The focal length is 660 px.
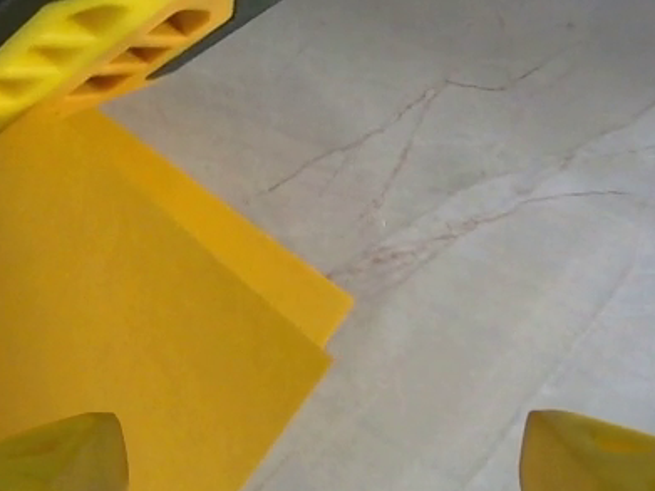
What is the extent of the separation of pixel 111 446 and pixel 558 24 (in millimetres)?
155

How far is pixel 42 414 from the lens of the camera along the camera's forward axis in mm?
125

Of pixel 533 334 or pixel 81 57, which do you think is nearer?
pixel 81 57

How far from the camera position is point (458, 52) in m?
0.172

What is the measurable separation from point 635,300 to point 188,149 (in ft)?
0.402

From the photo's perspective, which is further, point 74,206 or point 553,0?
point 553,0

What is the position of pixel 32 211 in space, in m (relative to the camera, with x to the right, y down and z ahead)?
(-0.054, -0.006, 0.119)

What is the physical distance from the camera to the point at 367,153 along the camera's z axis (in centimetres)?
16.6

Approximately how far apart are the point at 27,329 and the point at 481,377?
10.6 centimetres

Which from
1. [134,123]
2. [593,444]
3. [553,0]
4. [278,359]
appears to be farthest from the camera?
[553,0]

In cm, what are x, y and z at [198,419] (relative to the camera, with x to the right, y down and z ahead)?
(-2.3, 3.0, 11.7)

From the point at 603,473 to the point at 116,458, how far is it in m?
0.062

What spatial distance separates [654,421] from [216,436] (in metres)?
0.120

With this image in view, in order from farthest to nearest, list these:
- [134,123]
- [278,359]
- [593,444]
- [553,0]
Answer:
[553,0]
[134,123]
[278,359]
[593,444]

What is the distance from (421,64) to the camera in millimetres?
170

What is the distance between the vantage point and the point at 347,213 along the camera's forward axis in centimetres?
16.4

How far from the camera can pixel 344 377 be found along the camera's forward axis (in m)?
0.162

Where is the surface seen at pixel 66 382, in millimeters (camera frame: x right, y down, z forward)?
(-48, 25, 122)

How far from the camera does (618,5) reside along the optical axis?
18.1 centimetres

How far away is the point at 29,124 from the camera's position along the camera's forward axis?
0.379 ft

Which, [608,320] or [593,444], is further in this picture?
[608,320]

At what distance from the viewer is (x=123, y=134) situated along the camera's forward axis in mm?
154

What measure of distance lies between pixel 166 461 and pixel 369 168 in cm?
8.4
